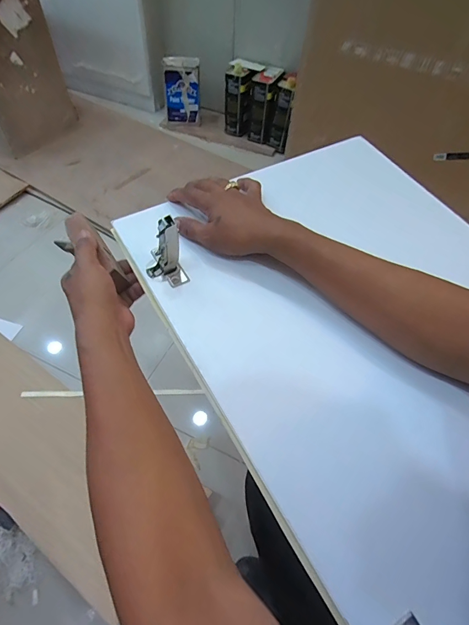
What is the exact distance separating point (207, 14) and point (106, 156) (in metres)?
0.69

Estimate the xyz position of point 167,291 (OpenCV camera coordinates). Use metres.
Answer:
(-0.076, -0.024, 0.400)

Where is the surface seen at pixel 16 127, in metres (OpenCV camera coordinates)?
(-0.807, -0.685, 1.303)

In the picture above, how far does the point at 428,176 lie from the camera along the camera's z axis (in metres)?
1.26

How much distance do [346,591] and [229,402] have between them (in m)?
0.17

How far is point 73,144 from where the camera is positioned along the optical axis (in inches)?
56.74

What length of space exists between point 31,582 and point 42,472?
0.18 metres

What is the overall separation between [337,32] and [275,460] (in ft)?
4.11

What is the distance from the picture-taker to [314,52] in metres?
1.17

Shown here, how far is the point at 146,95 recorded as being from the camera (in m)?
1.57

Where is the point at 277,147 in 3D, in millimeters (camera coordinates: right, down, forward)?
(186, -706, 1510)

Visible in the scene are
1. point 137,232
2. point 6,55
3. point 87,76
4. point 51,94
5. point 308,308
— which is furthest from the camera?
point 87,76

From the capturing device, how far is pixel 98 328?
0.36 m

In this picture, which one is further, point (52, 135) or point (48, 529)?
point (52, 135)

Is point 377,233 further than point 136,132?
No

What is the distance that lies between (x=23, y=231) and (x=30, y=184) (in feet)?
0.88

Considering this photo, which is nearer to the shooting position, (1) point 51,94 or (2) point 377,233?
(2) point 377,233

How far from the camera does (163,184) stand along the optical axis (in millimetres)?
1335

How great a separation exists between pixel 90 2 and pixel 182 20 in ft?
1.19

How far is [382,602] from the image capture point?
0.27 meters

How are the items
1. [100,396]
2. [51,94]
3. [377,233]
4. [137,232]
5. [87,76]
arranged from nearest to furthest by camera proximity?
[100,396], [137,232], [377,233], [51,94], [87,76]

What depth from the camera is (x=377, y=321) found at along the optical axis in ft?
1.19

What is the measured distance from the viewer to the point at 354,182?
55.8 centimetres
